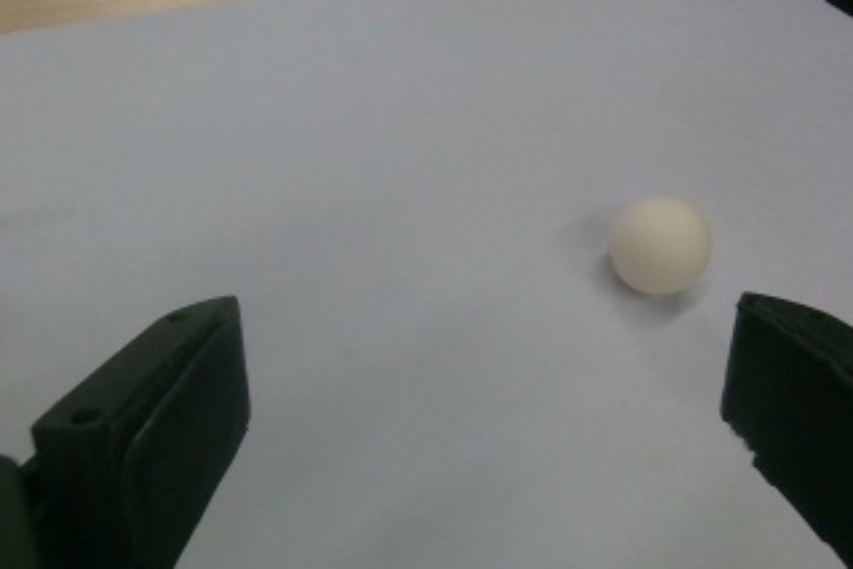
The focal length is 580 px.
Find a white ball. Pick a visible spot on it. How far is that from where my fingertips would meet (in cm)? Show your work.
Where the fingertips would meet: pixel (480, 322), depth ≈ 11.2 cm
White ball: pixel (661, 231), depth ≈ 21.6 cm
Ahead = object depth − fingertip depth = 21.6 − 11.2 = 10.4 cm
Right of the fingertips ≈ 7.8 cm
Down from the fingertips ≈ -2.8 cm
Straight-line distance = √(ahead² + right² + down²) = √(10.4² + 7.8² + (-2.8)²) = 13.3 cm
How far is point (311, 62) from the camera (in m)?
0.299
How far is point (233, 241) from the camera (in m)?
0.223
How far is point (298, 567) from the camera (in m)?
0.160
